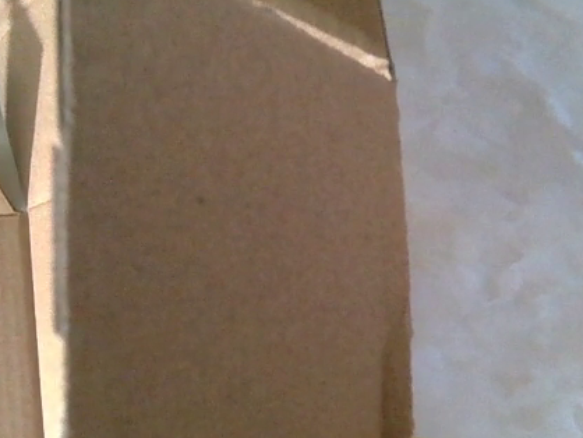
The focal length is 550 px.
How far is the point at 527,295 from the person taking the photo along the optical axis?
0.634 ft

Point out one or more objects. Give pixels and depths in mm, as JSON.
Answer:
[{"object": "paper box", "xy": [223, 267], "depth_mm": 52}]

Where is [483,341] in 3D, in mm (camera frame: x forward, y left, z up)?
(191, -69, -44)

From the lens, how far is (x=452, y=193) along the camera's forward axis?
19.5 cm

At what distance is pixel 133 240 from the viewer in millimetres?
47

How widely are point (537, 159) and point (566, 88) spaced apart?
29 mm

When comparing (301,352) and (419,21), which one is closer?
(301,352)

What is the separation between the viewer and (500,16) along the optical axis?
0.20 metres

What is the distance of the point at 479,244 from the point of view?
194 millimetres

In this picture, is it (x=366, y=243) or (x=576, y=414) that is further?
(x=576, y=414)

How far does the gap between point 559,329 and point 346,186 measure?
0.548 feet

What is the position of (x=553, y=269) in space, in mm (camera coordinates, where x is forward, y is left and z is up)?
(195, -96, -19)

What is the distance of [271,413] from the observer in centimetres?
5.3

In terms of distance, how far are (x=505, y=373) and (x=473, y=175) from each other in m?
0.07

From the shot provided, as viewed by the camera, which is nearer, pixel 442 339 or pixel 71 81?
pixel 71 81

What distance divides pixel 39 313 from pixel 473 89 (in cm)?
16.6

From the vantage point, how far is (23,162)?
18.3 centimetres

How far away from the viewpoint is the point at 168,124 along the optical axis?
0.05 m
